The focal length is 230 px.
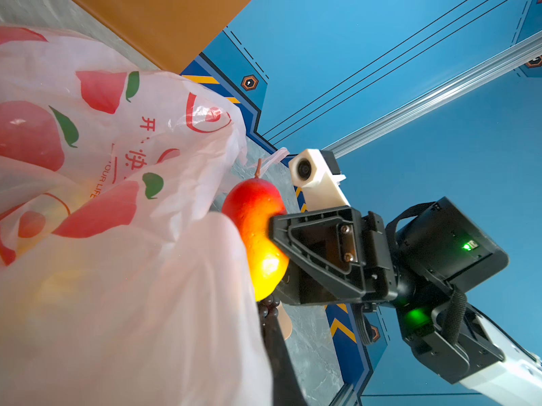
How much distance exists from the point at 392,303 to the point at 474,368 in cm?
8.8

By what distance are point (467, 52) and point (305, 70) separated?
1.579 feet

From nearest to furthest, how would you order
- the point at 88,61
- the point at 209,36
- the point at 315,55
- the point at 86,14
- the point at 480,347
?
the point at 88,61
the point at 480,347
the point at 86,14
the point at 209,36
the point at 315,55

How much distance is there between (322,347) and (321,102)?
67.7 centimetres

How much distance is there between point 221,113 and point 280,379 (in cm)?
24.3

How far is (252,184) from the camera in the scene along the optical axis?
0.16 meters

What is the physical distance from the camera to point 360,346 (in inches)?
29.12

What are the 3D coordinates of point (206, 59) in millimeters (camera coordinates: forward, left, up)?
(513, 148, 309)

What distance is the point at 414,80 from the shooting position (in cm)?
70.3

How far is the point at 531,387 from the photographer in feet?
0.73

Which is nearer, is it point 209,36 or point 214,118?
point 214,118

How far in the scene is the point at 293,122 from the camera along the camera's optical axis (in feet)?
2.48

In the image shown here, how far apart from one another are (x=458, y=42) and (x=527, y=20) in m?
0.17

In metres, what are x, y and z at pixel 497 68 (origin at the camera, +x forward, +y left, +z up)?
(0.685, -0.673, 0.374)

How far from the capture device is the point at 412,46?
0.60 m

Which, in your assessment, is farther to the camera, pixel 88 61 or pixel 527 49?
pixel 527 49

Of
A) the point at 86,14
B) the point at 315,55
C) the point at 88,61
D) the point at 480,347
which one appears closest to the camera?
the point at 88,61

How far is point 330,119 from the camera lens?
78.2cm

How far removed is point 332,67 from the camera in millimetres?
602

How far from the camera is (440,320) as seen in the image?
0.725 ft

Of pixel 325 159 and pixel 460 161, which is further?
pixel 460 161

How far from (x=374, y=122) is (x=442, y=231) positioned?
0.74m

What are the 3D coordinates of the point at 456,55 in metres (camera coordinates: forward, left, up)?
(0.654, -0.528, 0.394)
